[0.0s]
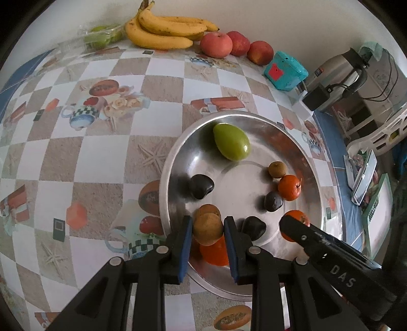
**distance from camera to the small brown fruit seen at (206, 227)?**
11.3 cm.

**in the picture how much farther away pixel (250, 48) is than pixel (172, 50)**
5.1 cm.

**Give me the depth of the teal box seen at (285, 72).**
26.9 cm.

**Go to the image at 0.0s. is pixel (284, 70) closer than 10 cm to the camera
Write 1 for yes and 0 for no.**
0

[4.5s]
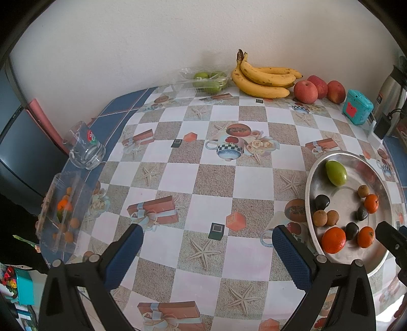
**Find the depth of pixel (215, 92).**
40.8 cm.

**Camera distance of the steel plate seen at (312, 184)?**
20.7 cm.

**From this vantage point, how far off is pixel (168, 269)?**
20.1 cm.

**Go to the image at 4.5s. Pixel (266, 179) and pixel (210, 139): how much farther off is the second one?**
6.6 cm.

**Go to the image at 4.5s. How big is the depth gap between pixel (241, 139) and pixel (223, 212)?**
7.1 cm.

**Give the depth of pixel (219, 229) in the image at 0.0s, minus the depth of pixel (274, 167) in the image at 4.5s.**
-14.6 cm.

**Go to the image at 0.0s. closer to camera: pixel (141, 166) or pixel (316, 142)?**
Pixel (141, 166).

